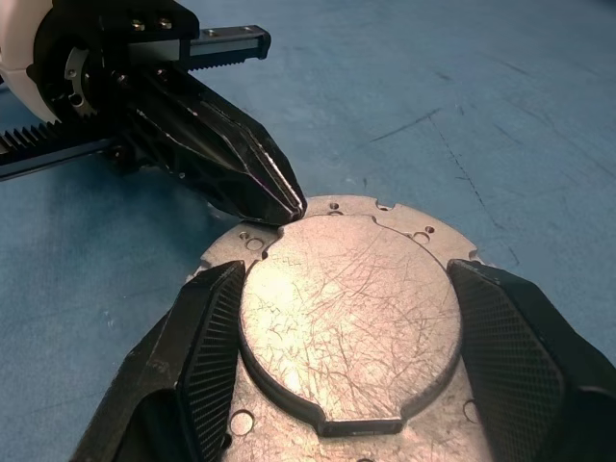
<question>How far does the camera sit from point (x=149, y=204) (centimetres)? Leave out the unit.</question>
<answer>16.8</answer>
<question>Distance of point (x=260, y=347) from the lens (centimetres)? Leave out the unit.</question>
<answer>8.6</answer>
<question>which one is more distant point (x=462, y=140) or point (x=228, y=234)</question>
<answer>point (x=462, y=140)</answer>
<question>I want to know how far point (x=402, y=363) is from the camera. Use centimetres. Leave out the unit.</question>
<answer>8.4</answer>
